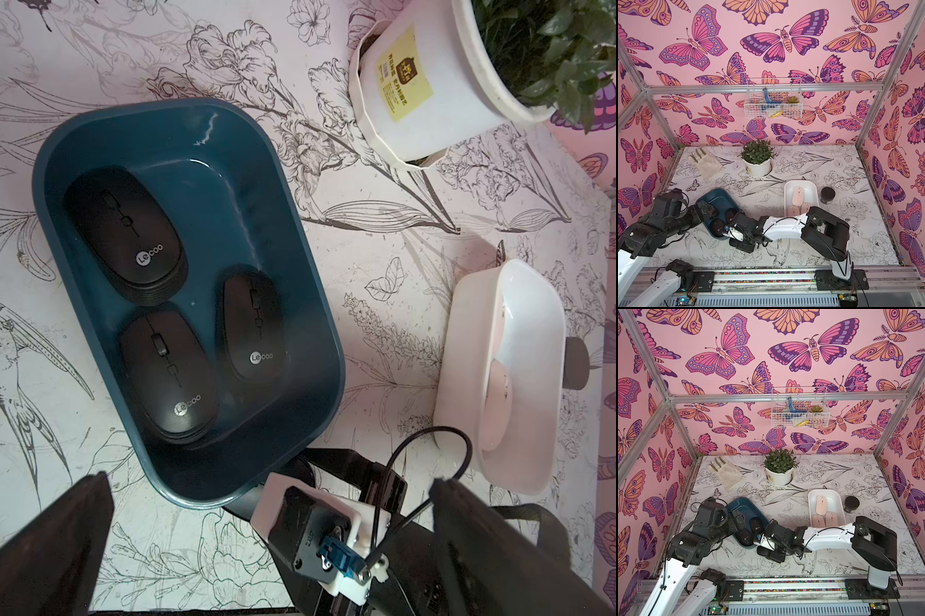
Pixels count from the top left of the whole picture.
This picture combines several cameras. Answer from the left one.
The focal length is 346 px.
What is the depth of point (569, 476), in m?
0.57
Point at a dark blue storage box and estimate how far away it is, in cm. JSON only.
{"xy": [223, 214], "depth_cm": 30.7}
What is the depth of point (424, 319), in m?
0.43
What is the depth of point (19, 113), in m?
0.24
